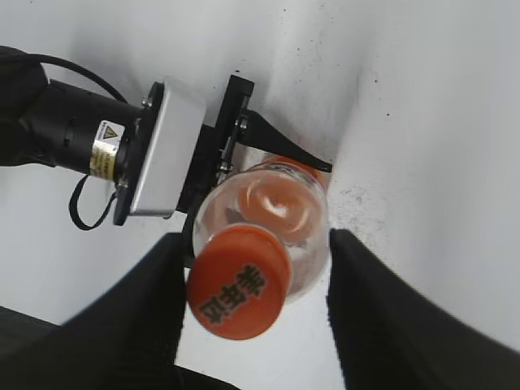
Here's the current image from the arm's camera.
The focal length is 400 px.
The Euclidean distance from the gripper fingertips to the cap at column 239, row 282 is 8 millimetres.
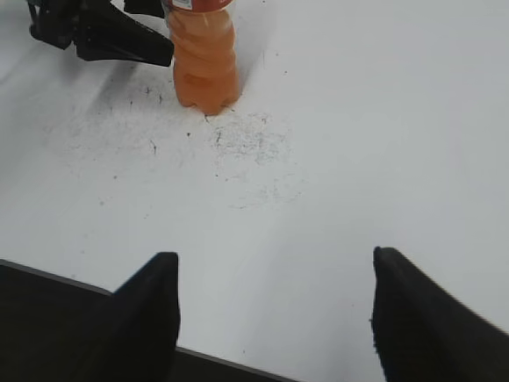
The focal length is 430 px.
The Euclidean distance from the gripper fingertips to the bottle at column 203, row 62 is 271 millimetres.
